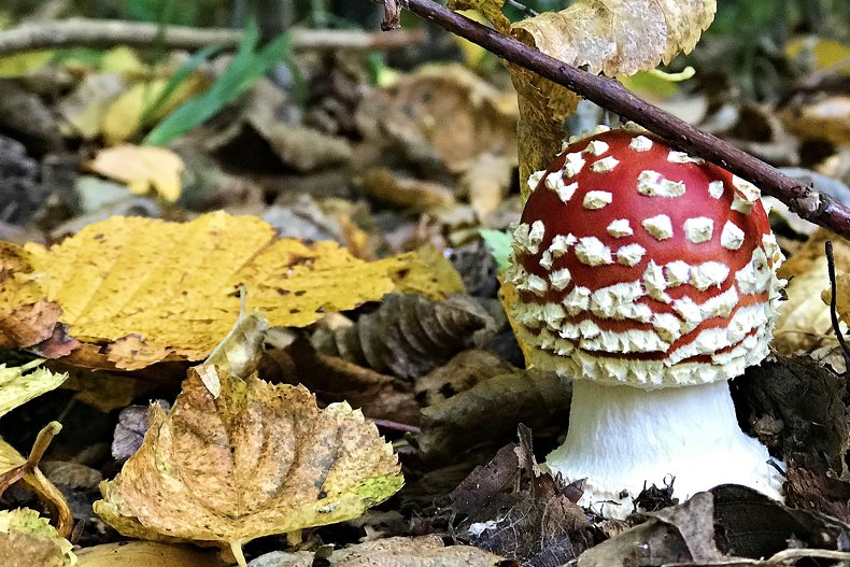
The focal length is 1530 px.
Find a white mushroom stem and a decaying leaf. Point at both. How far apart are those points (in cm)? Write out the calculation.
White mushroom stem: at (659, 443), depth ≈ 32.3 cm
Decaying leaf: at (248, 466), depth ≈ 29.5 cm
Gap across the image ≈ 8.1 cm
Depth gap = 32.3 - 29.5 = 2.8 cm
Total distance = √(gap across the image² + depth gap²) = √(8.1² + 2.8²) = 8.6 cm
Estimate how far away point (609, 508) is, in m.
0.317
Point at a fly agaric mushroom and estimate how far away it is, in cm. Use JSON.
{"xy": [648, 316], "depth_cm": 30.0}
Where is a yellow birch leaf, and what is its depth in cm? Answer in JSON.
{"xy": [611, 40], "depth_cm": 30.4}
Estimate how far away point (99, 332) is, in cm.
33.4
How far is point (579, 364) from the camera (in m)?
0.311
